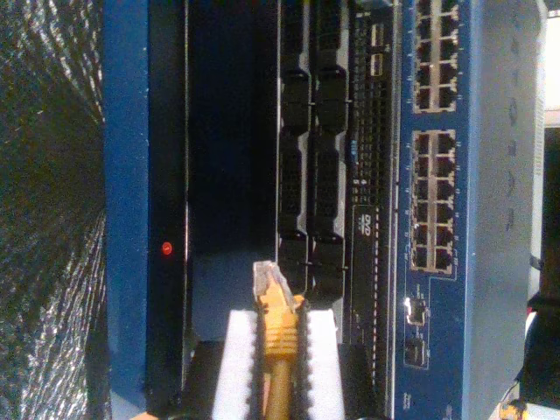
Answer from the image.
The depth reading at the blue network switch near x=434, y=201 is 33.3 centimetres.
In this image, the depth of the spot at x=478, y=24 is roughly 32.4 centimetres.
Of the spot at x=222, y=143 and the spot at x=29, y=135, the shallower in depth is the spot at x=29, y=135.
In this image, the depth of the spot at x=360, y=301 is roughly 34.9 centimetres.
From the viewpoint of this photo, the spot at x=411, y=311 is 34.3 centimetres away.
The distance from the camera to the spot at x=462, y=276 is 32.7 centimetres.
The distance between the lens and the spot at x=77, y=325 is 35.0 centimetres.
